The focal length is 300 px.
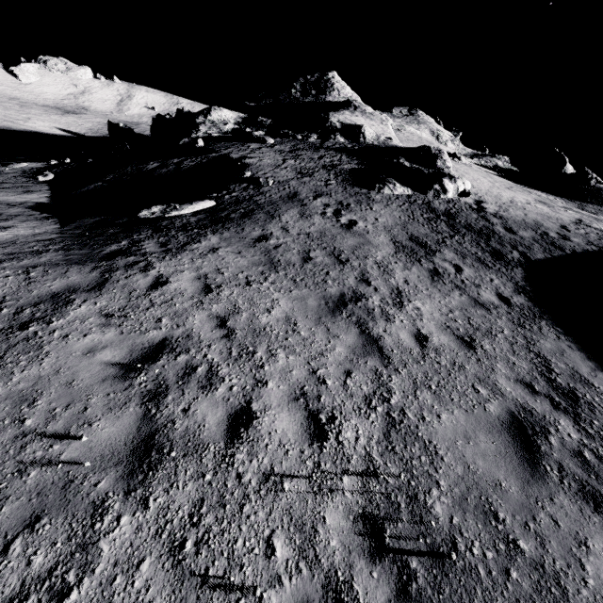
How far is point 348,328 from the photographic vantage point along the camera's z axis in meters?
6.31

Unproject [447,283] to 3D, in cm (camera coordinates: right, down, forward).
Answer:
(434, -55, 898)

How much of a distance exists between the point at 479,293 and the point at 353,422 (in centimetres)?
652

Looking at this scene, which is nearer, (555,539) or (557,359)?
(555,539)

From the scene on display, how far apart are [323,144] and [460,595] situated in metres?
28.3

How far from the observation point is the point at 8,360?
4422 millimetres

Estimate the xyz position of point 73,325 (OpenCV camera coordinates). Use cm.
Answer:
(-391, 41, 518)

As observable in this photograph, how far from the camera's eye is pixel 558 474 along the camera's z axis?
4.01 metres

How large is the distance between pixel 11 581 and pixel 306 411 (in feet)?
10.5

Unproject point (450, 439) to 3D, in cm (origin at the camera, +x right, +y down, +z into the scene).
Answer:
(212, 196, 428)

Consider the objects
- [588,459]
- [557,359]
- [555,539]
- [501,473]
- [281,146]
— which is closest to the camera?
[555,539]

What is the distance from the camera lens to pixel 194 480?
334cm

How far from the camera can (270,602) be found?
2648 millimetres

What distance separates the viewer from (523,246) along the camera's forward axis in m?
12.8

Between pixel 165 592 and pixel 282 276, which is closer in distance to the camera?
pixel 165 592

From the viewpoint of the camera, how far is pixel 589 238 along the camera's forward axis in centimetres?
1458

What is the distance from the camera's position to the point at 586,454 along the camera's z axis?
4348mm

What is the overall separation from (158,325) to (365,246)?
7314mm

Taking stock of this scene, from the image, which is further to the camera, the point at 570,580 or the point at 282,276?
the point at 282,276

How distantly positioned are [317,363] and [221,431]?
201 cm

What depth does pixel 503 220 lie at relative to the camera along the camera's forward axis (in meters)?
15.6

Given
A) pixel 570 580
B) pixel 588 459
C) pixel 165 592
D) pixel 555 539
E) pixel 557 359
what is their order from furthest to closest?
pixel 557 359 → pixel 588 459 → pixel 555 539 → pixel 570 580 → pixel 165 592

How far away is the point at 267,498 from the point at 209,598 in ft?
3.01
